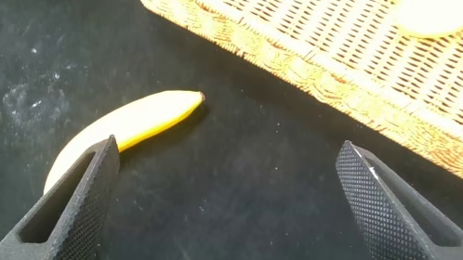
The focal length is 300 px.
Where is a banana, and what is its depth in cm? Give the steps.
Position in the image: (138, 120)
Edges: (52, 166), (195, 91)
Apparent size = √((195 - 52)² + (166 - 91)²) = 161 px
Actual size ≈ 14.6 cm
Distance from the camera = focal length × actual size / apparent size = 300 × 14.6 / 161 = 27.2 cm
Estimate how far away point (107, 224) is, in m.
0.288
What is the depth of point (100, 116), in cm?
29.9
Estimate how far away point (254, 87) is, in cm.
28.1
